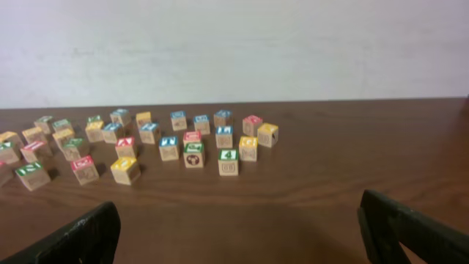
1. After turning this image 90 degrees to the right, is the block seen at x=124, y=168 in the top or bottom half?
top
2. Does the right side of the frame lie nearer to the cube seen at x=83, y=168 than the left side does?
no
